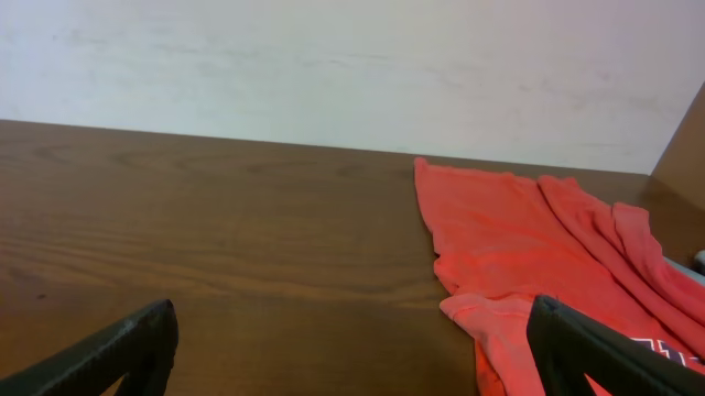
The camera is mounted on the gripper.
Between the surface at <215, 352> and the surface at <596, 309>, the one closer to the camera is the surface at <215, 352>.
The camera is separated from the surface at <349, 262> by 36 cm.
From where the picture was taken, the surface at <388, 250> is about 38 cm away.
